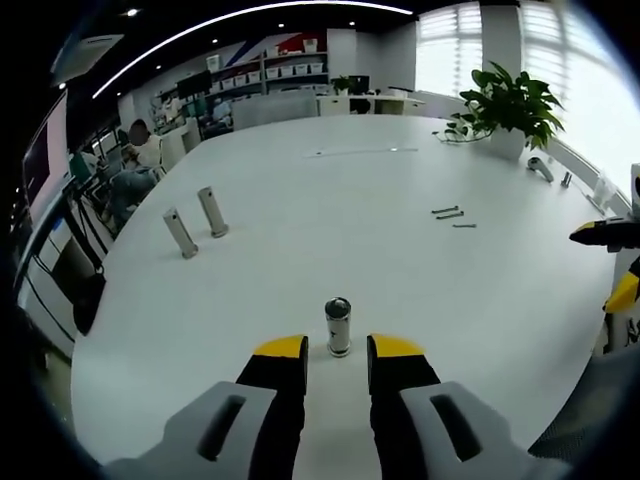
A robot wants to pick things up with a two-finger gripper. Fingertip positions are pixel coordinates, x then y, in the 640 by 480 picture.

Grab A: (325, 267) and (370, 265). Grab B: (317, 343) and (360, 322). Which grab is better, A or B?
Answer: B

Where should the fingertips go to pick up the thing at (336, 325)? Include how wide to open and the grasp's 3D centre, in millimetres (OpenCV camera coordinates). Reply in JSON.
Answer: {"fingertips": [[310, 332], [366, 330]], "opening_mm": 35, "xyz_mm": [3, 54, 125]}

